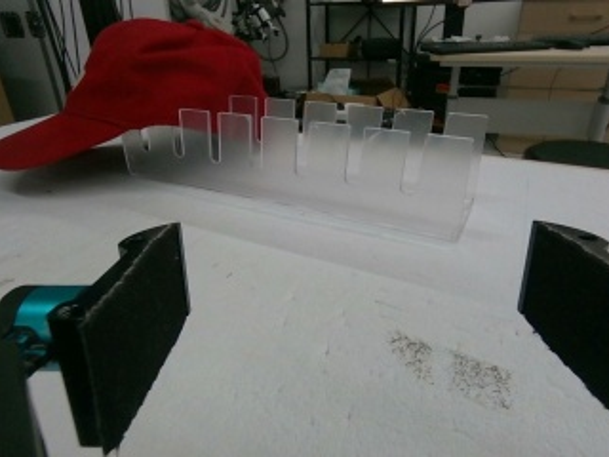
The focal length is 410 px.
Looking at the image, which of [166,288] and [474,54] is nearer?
[166,288]

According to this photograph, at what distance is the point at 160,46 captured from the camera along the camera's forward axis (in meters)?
0.359

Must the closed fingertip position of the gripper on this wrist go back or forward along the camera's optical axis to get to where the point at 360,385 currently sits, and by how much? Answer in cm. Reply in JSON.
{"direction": "forward", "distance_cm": 4.9}

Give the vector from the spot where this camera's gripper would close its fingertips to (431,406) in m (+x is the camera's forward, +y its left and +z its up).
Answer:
(0.039, -0.037, -0.057)

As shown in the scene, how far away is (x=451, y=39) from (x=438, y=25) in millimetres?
1405

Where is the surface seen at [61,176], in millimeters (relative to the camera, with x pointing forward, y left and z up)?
(391, 229, 50)

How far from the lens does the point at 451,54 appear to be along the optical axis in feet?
4.469

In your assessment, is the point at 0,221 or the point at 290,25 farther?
the point at 290,25

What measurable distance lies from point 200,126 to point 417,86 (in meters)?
2.551

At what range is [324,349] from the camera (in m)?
0.179

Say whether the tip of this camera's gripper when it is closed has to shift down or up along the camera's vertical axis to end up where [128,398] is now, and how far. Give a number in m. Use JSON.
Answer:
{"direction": "down", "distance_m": 0.021}

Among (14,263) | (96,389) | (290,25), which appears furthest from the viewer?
(290,25)

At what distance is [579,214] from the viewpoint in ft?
0.951

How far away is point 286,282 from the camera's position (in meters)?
0.224

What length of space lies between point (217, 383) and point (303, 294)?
0.067 m

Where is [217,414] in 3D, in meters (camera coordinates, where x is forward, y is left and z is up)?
(0.152, 0.032, -0.069)

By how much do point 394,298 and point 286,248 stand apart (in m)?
0.078

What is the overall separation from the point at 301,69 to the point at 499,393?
3.365 meters

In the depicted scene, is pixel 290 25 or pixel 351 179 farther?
pixel 290 25

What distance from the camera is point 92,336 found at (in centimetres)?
6.2

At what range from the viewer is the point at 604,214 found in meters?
0.288

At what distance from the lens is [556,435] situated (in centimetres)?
13.9

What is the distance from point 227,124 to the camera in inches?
11.95

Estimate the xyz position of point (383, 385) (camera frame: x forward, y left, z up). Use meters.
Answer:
(0.161, -0.031, -0.061)

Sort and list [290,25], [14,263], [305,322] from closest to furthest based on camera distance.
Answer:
[305,322]
[14,263]
[290,25]

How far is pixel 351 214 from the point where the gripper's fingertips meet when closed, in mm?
176

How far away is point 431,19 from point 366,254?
311.4 centimetres
